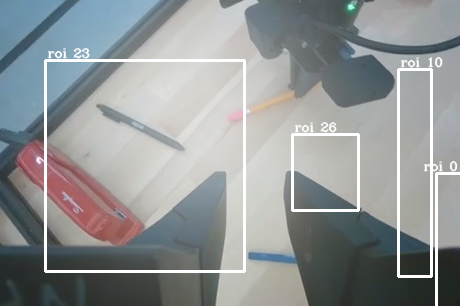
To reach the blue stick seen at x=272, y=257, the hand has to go right.
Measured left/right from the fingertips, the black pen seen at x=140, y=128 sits 5.0 inches left.
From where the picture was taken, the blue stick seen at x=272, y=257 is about 13.4 inches away.
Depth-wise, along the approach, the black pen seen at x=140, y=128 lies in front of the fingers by 11.7 inches.
